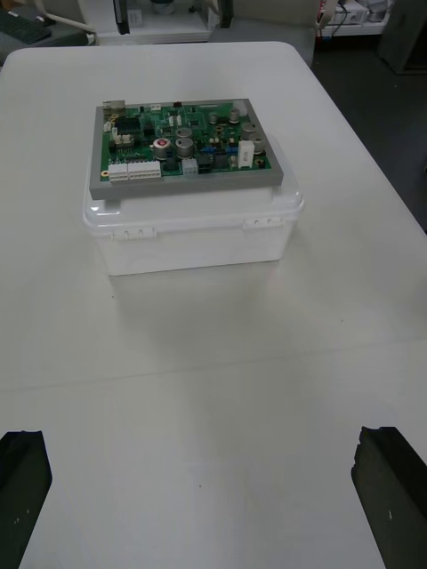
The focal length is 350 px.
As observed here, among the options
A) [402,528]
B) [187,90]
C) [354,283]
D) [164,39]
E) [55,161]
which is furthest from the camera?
[164,39]

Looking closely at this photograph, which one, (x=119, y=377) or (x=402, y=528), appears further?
(x=119, y=377)

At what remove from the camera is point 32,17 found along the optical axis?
5.141 feet

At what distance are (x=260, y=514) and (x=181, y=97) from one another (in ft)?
2.52

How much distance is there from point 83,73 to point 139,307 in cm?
68.2

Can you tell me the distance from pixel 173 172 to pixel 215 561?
35.2 centimetres

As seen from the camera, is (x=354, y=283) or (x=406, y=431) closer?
(x=406, y=431)

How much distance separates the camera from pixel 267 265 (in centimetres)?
48.1

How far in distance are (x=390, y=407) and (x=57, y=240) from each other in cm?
46.9

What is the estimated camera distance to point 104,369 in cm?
38.2

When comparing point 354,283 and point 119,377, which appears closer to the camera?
point 119,377

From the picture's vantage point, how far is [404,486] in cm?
7.7

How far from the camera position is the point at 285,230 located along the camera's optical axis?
16.30 inches

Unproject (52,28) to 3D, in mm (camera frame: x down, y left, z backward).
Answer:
(-1126, 699, -1523)

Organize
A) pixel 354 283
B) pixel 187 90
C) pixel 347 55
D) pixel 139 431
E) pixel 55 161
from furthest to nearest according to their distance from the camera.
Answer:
pixel 347 55, pixel 187 90, pixel 55 161, pixel 354 283, pixel 139 431

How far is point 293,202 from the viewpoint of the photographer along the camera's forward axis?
1.277 feet

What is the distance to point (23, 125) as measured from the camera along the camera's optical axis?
0.67 meters

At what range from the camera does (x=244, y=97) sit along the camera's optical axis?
771 millimetres

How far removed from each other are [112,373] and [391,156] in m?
1.98

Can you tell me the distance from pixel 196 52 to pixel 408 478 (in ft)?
3.47

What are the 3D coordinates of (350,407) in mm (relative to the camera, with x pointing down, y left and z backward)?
(132, -149, -367)

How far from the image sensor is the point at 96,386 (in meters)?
0.37

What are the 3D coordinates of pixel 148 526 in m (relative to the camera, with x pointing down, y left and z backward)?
(0.211, 0.054, -0.298)
